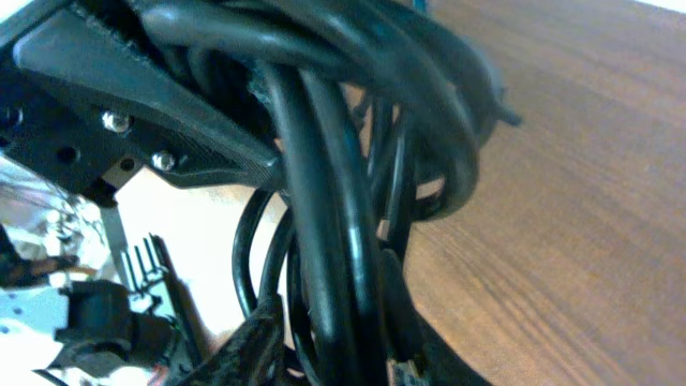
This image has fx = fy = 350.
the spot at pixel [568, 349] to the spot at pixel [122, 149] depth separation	0.19 metres
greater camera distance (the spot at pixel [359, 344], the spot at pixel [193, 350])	the spot at pixel [193, 350]
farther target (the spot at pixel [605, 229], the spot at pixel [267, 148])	the spot at pixel [605, 229]
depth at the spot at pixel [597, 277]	0.34 metres
